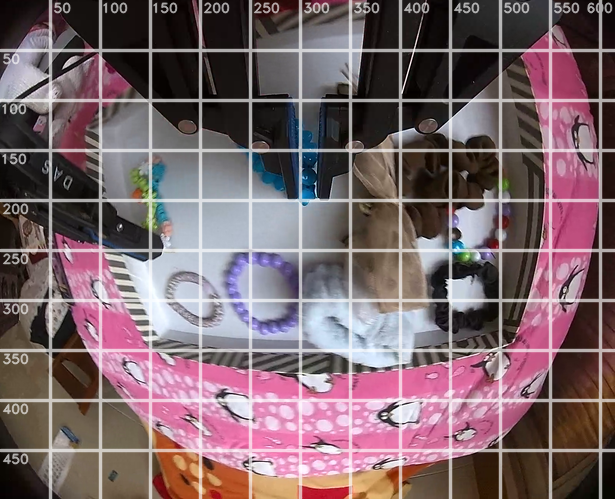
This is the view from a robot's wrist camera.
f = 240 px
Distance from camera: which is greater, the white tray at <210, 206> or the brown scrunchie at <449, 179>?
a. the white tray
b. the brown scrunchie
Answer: a. the white tray
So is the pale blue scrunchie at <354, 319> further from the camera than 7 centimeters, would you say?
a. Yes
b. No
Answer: a. Yes
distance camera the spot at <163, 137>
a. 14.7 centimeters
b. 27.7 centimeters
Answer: a. 14.7 centimeters
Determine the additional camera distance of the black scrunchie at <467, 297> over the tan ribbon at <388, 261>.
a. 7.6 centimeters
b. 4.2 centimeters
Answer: b. 4.2 centimeters
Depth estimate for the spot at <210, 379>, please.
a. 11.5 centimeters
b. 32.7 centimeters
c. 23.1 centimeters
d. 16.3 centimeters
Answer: c. 23.1 centimeters
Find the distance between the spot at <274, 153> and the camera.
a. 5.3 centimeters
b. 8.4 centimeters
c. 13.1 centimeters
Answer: b. 8.4 centimeters
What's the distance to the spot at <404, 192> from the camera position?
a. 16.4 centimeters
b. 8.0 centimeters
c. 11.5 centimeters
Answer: c. 11.5 centimeters
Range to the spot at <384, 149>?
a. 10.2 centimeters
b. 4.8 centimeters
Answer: a. 10.2 centimeters
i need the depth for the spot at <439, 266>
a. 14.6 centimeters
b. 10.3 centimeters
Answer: a. 14.6 centimeters
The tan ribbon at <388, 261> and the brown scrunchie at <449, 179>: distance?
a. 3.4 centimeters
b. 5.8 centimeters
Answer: b. 5.8 centimeters
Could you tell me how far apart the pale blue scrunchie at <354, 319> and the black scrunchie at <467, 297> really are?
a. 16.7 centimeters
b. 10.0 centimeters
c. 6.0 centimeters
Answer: b. 10.0 centimeters
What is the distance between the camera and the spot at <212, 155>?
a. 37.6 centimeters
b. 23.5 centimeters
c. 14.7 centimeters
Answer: c. 14.7 centimeters
